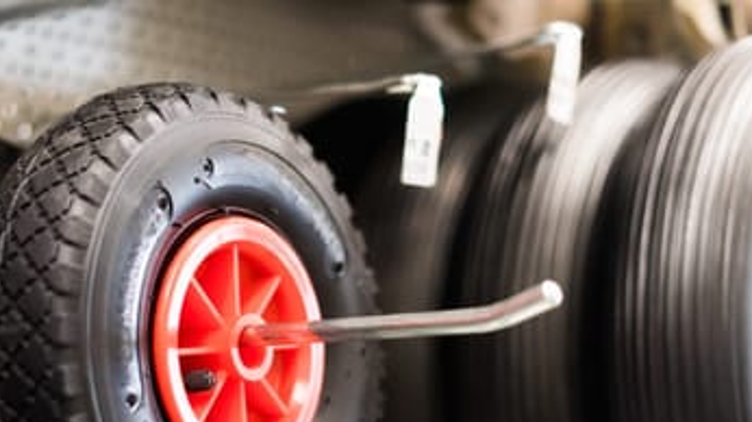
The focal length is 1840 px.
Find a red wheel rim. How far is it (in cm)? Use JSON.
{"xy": [224, 360], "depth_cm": 94.6}
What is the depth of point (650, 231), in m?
1.02
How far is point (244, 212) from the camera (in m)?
0.96
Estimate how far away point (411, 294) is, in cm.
111.8
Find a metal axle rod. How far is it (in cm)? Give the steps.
Location: (414, 323)
Edge pixels: (246, 338), (559, 305)
Span in the image = √((559 − 246)² + (338 − 305)²) = 315 px
True span ≈ 15.6 cm
Distance = focal length × true span / span in the image = 1840 × 15.6 / 315 = 91.1 cm
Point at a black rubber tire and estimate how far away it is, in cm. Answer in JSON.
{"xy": [555, 375], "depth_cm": 106.0}
